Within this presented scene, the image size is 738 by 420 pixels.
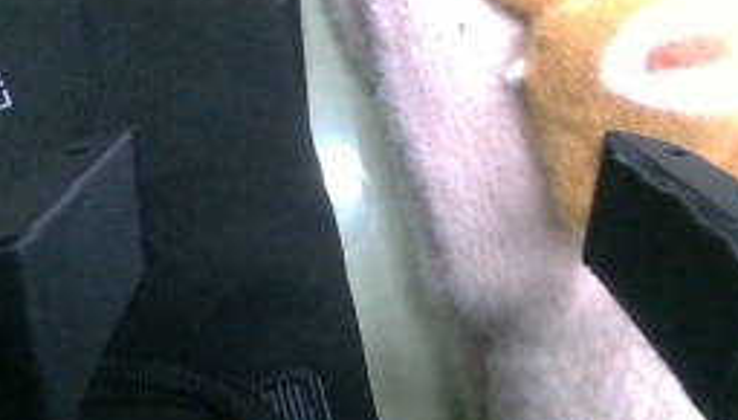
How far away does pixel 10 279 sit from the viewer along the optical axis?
0.209 feet

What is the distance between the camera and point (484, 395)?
12.5cm

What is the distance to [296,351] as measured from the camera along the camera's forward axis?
117mm

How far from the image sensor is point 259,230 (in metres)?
0.120

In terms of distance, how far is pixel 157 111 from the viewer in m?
0.119

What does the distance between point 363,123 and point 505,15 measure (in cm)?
4.5

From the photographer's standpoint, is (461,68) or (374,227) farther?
(374,227)

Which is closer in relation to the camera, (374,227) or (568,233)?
(568,233)

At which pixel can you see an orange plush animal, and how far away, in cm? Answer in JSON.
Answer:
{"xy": [580, 10], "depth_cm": 11.2}

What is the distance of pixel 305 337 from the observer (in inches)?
4.67

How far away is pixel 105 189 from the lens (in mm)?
84

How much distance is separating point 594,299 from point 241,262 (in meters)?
0.064

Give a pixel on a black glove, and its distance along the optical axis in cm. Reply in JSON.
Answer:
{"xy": [102, 114], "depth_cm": 11.6}

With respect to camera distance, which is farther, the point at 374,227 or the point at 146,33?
the point at 374,227

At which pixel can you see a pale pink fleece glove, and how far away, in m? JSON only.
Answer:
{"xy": [438, 186], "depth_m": 0.122}

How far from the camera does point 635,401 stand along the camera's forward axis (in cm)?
11.2

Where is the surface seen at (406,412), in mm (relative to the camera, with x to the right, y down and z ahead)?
(8, 45, 143)

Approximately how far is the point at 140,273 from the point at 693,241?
0.076 metres

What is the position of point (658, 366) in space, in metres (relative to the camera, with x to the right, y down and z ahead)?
(0.049, 0.027, 0.112)

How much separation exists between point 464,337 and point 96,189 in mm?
76
